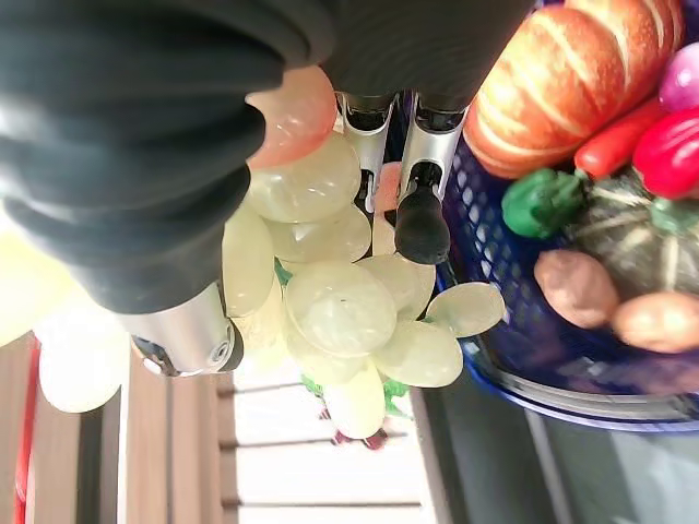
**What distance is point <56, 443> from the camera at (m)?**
0.414 m or so.

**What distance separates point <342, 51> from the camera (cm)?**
Maybe 7.9 cm.

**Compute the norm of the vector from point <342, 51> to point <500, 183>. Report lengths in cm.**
Somewhere around 47.2 cm.

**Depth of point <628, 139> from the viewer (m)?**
The depth is 0.365 m.

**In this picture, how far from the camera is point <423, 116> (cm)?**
About 10.9 cm from the camera.

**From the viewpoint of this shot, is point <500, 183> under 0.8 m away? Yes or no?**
Yes

